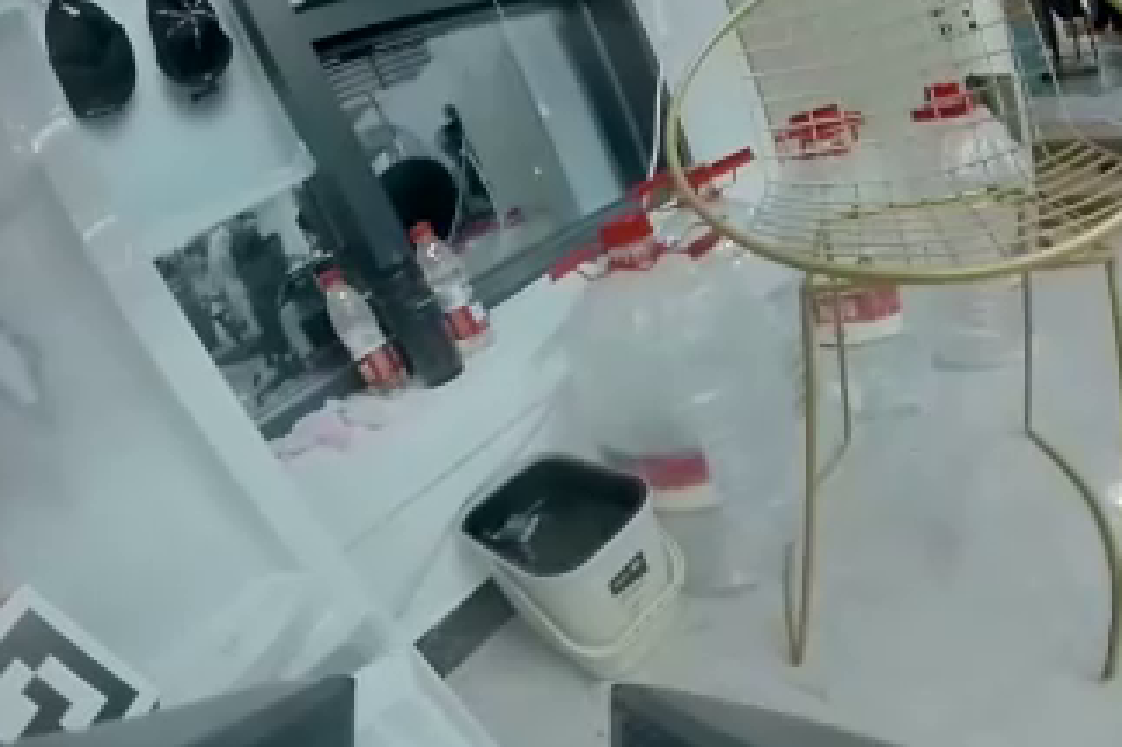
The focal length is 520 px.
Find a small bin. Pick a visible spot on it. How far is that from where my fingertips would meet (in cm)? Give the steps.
Where the fingertips would meet: pixel (453, 675), depth ≈ 10.7 cm
Small bin: pixel (567, 509), depth ≈ 76.4 cm
Forward = object depth - fingertip depth = 76.4 - 10.7 = 65.7 cm
Right of the fingertips ≈ 12.9 cm
Down from the fingertips ≈ 6.5 cm
Total distance = sqrt(forward^2 + right^2 + down^2) = sqrt(65.7^2 + 12.9^2 + 6.5^2) = 67.3 cm
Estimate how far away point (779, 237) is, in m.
0.621
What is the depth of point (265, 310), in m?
0.923
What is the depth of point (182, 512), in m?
0.298
